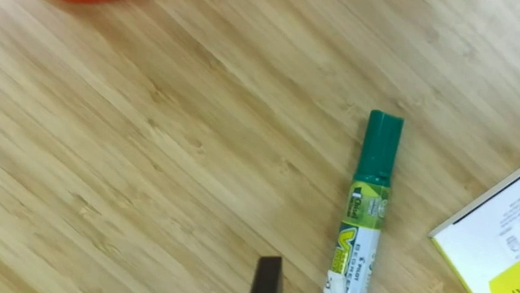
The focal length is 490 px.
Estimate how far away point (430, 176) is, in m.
0.260
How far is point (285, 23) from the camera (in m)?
0.249
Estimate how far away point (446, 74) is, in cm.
25.5
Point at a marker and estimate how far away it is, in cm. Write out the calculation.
Position in the image: (363, 230)
Edges: (339, 229), (378, 238)
Apparent size = √((378 − 339)² + (238 − 229)²) = 40 px
Actual size ≈ 2.0 cm
Depth = focal length × actual size ÷ apparent size = 490 × 2.0 ÷ 40 = 24.5 cm
